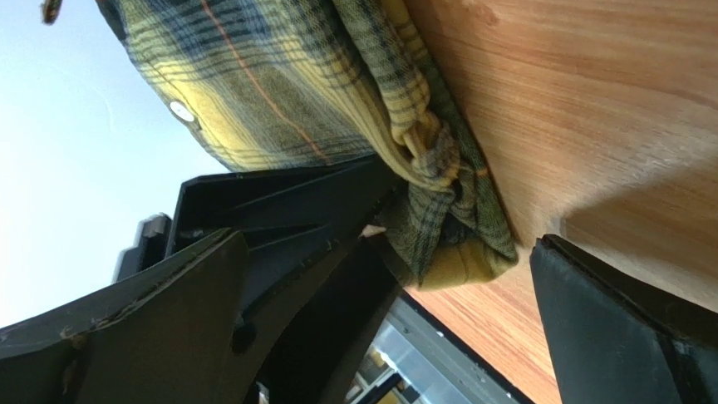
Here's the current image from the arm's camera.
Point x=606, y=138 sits ten centimetres from the camera.
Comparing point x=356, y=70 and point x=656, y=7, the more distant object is point x=356, y=70.
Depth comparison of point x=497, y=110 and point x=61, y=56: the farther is point x=61, y=56.
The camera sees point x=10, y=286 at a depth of eighty-four centimetres.
